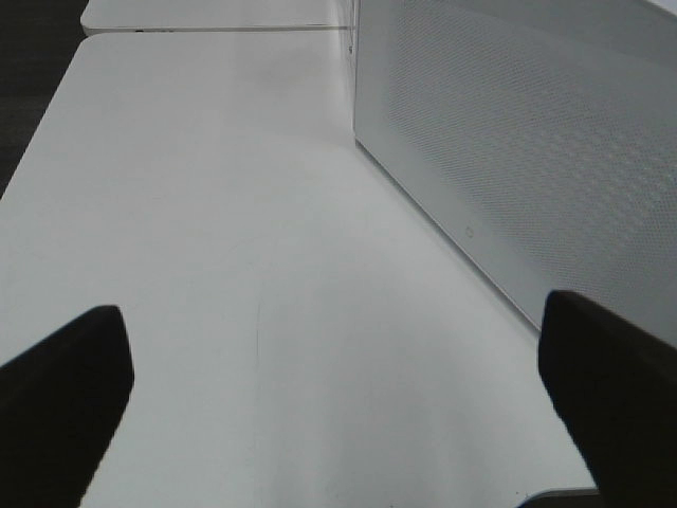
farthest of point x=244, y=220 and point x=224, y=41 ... point x=224, y=41
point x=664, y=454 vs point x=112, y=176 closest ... point x=664, y=454
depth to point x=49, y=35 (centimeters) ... 228.0
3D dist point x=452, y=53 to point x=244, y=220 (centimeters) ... 23.2
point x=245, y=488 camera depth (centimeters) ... 32.9
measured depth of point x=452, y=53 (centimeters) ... 35.6
